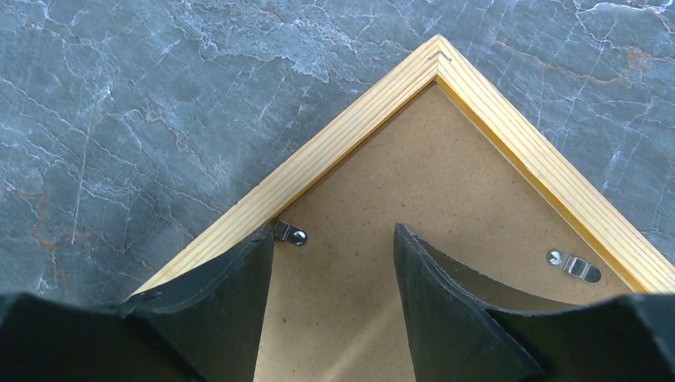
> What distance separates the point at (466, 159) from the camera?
0.160 metres.
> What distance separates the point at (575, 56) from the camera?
0.168 metres.
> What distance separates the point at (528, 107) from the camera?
0.167 metres.
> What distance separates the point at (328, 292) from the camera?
0.160 metres.
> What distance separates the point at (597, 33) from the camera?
0.169 metres.
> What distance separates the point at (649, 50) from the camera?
0.167 metres.
